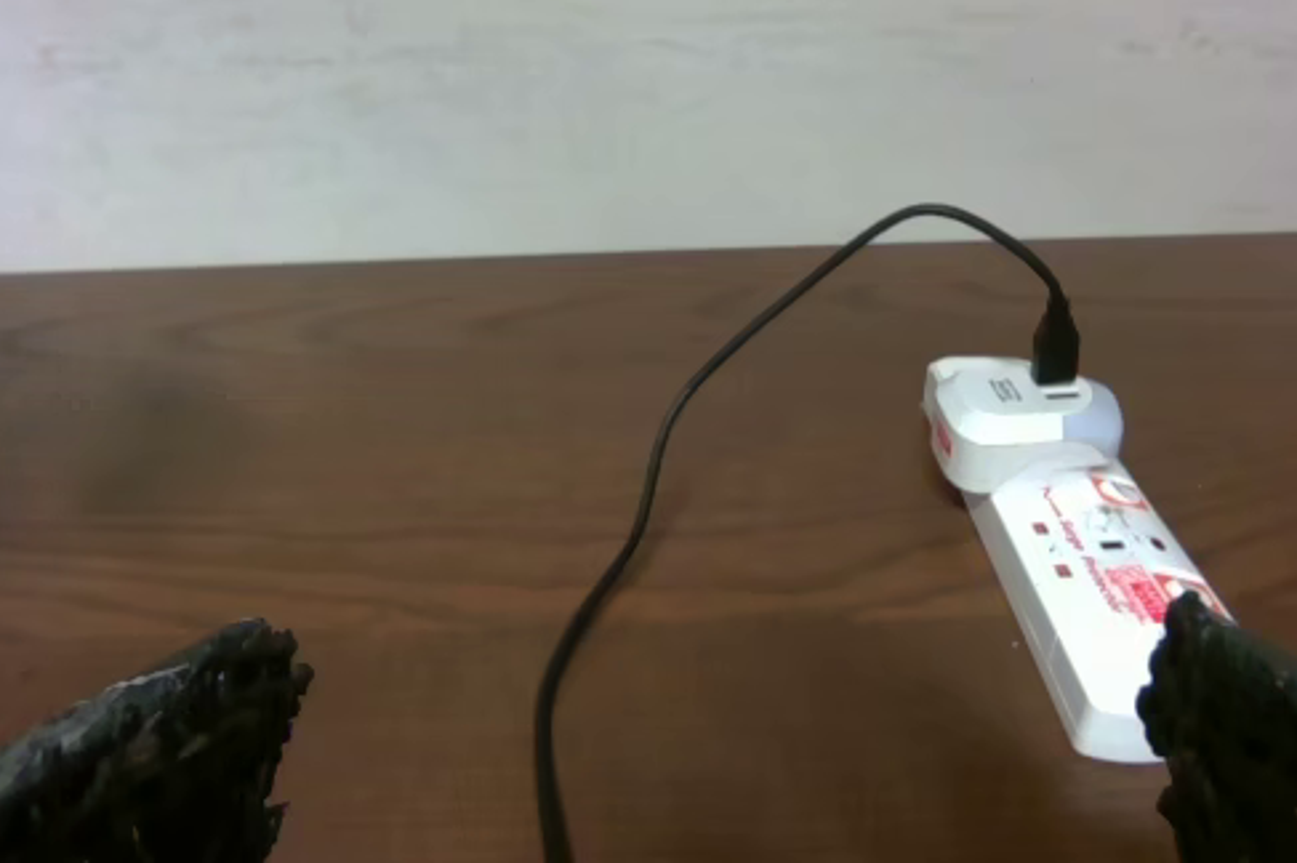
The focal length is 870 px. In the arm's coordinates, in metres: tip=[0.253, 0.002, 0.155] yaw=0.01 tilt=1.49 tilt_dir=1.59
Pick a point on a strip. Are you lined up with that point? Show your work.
Strip: pixel (1069, 558)
Where the gripper would land if lowered vertically: below the image
Offset right in the image: about 0.123 m
Offset up in the image: about 0.173 m
Image right, in the arm's axes = (cos(yaw), sin(yaw)) = (cos(0.01), sin(0.01)) = (1.000, 0.010)
Image up, in the arm's axes = (-sin(yaw), cos(yaw)) = (-0.010, 1.000)
Move = offset right * image right + offset up * image up = 0.123 * (1.000, 0.010) + 0.173 * (-0.010, 1.000) = (0.121, 0.174) m
Target = tip + move = (0.253, 0.002) + (0.121, 0.174) = (0.374, 0.176) m
Length of the move = sqrt(0.121^2 + 0.174^2) = 0.212 m
Lined up (within 0.02 m)? 0.212 >= 0.02, so no
